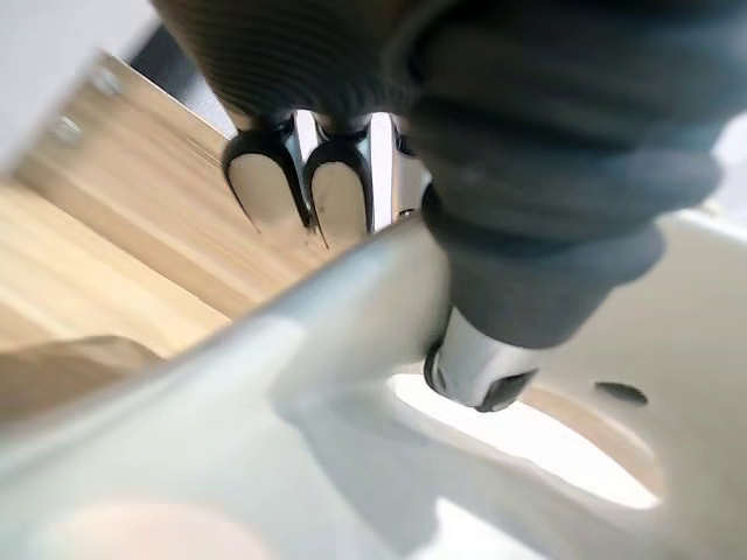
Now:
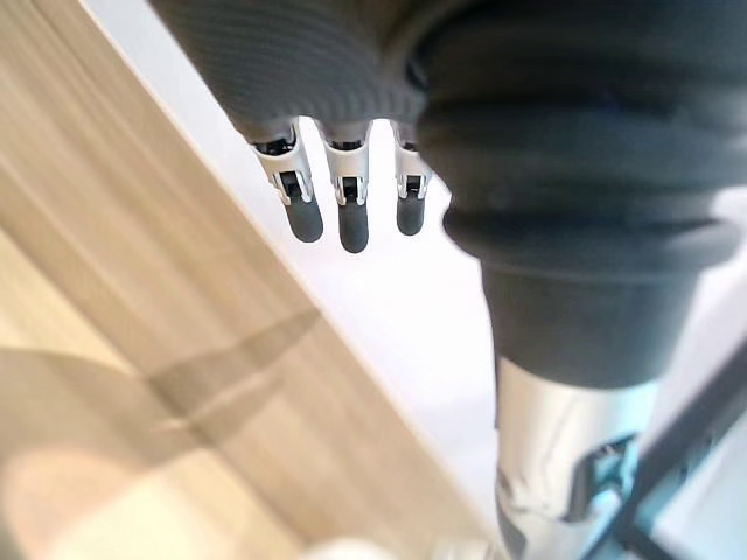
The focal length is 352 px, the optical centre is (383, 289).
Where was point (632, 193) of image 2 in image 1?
on the gripper
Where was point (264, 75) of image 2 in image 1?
on the gripper
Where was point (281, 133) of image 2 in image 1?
on the gripper
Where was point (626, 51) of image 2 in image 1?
on the gripper
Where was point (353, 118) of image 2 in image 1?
on the gripper
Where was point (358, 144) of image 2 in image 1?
on the gripper
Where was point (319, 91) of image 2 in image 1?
on the gripper
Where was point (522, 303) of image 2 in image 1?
on the gripper
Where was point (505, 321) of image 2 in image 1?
on the gripper
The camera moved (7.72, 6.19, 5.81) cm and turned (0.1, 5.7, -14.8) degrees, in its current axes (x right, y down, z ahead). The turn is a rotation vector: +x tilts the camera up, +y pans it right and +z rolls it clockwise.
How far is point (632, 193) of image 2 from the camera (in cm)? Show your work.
In image 1: it moves with the camera, so can't triangulate
Depth ≈ 4.8 cm
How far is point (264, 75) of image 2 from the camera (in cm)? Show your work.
In image 1: it moves with the camera, so can't triangulate
Depth ≈ 6.5 cm
